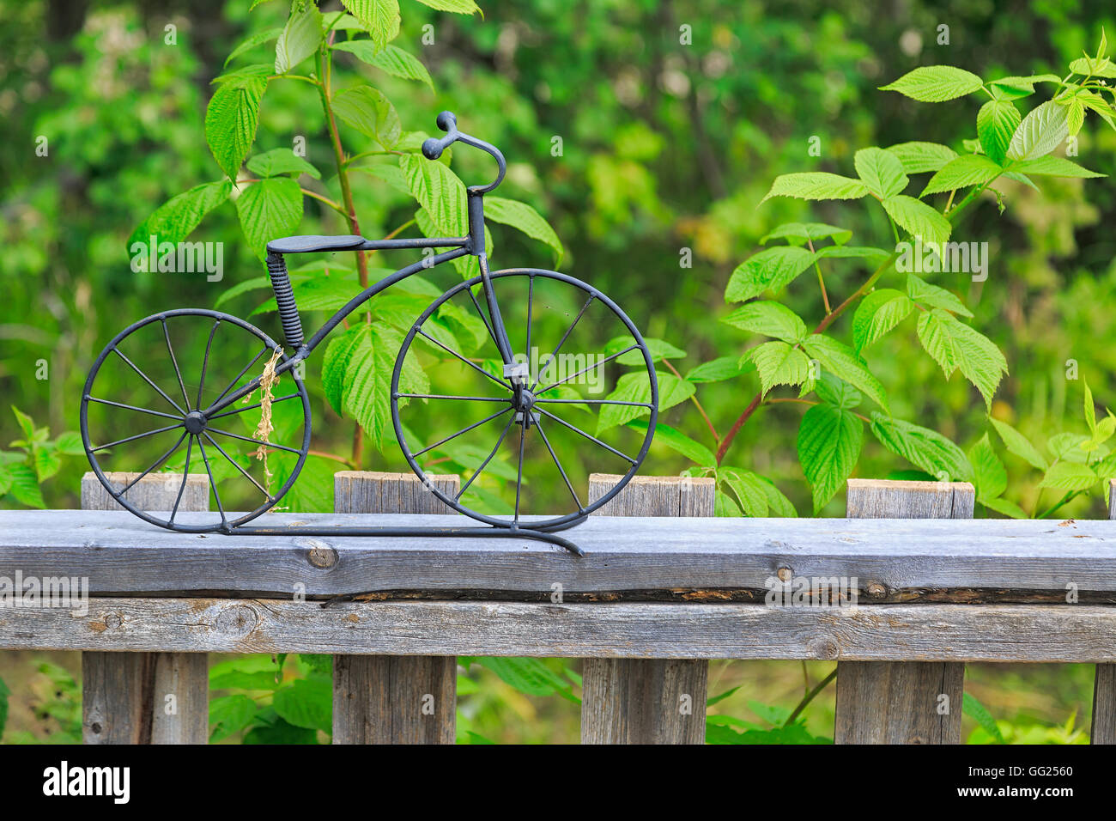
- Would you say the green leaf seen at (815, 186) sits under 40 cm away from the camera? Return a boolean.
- False
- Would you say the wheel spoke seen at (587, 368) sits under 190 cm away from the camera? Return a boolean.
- True
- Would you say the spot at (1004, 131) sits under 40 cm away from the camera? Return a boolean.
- False
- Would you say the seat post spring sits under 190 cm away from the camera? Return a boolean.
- True
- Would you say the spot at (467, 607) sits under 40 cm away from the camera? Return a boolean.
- False
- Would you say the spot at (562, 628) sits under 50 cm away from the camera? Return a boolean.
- False
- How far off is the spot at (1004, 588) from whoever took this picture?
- ~91.2 cm.
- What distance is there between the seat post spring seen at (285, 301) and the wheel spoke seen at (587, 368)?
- ~19.5 cm.
